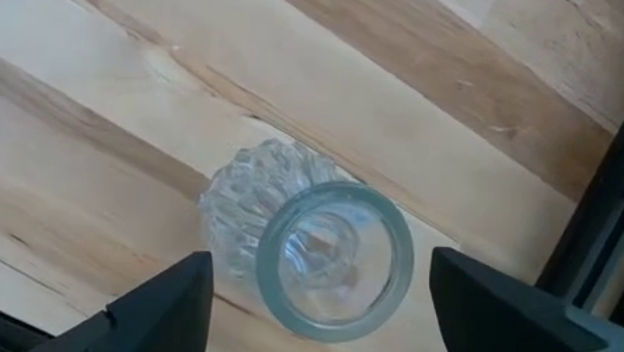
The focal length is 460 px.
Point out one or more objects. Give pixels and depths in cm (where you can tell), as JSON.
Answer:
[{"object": "clear cut-glass vase", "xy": [306, 254]}, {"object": "bench", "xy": [34, 105], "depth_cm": 18.4}]

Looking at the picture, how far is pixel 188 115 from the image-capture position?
0.202 m

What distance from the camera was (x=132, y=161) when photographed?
19.6 centimetres

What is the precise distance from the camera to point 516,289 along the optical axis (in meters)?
0.083

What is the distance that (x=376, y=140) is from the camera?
0.742 feet

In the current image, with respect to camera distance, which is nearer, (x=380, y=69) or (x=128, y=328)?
(x=128, y=328)

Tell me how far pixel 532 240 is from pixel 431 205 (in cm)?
6.4

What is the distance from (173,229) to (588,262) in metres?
0.209

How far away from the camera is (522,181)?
24.9cm

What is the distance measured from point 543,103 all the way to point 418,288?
118mm

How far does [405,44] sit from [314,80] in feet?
0.163

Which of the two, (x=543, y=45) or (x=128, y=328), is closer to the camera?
(x=128, y=328)

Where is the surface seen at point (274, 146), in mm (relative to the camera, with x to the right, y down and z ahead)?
(-18, -14, 212)

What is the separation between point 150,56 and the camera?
19.6 centimetres

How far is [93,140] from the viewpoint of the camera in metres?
0.191

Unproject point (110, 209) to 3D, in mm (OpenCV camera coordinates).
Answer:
(-89, 15, 194)

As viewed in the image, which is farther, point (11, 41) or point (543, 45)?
point (543, 45)

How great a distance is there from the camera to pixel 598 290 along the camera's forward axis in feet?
0.791
